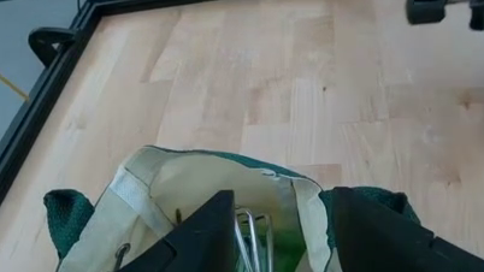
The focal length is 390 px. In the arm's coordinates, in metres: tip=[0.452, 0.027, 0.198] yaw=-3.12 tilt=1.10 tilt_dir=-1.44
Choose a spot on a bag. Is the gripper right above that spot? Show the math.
Bag: pixel (166, 179)
Where the gripper would land: below the picture
Offset right in the picture ≈ -0.073 m
Offset up in the picture ≈ 0.073 m
Picture right, in the arm's axes = (cos(yaw), sin(yaw)) = (cos(-3.12), sin(-3.12)) = (-1.000, -0.022)
Picture up, in the arm's axes = (-sin(yaw), cos(yaw)) = (0.022, -1.000)
Move = offset right × picture right + offset up × picture up = -0.073 × (-1.000, -0.022) + 0.073 × (0.022, -1.000) = (0.075, -0.071) m
Goal = tip + move = (0.452, 0.027) + (0.075, -0.071) = (0.527, -0.044) m
Length of the move = √(0.075² + (-0.071)²) = 0.103 m
Lined up (within 0.02 m)? 0.103 ≥ 0.02, so no
